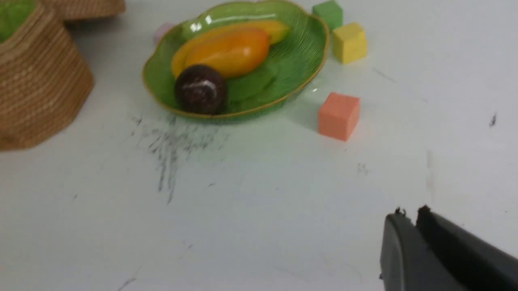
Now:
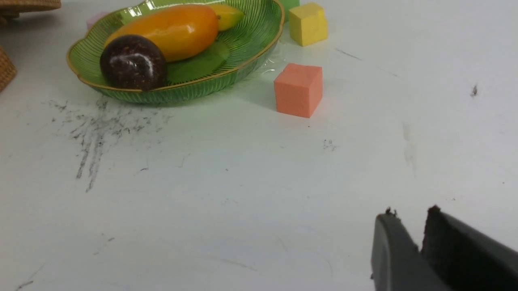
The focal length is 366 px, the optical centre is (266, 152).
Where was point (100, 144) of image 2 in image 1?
[174, 159]
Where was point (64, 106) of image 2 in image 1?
[140, 120]
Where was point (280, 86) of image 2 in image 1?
[323, 116]
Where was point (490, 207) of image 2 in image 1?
[493, 236]
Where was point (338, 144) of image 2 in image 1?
[371, 169]
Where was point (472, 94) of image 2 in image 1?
[491, 124]
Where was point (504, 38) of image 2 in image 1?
out of view
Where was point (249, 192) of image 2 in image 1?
[297, 210]
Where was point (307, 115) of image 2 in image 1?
[345, 139]
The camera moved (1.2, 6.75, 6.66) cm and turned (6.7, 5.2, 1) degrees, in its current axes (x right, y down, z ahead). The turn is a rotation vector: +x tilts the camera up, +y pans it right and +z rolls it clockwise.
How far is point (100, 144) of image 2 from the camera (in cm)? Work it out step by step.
Match in image 1: (174, 159)
Lens distortion: small
Without the rotation = (174, 159) rotated by (-6.7, -5.2, -1) degrees = (137, 205)
Parallax in y = 205 - 144 = 61 px
Pixels from centre = 205 - 152 = 53 px
Depth = (focal length * move down - pixels from centre * move ahead) / parallax = (366 * 6.75 - 53 * 6.66) / 61 = (2470.5 - 352.98) / 61 = 2117.52 / 61 = 34.7 cm
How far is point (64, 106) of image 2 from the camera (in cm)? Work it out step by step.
Match in image 1: (140, 120)
Lens distortion: small
Without the rotation = (140, 120) rotated by (-6.7, -5.2, -1) degrees = (102, 165)
Parallax in y = 165 - 106 = 59 px
Pixels from centre = 165 - 152 = 13 px
Depth = (focal length * move down - pixels from centre * move ahead) / parallax = (366 * 6.75 - 13 * 6.66) / 59 = (2470.5 - 86.58) / 59 = 2383.92 / 59 = 40.4 cm
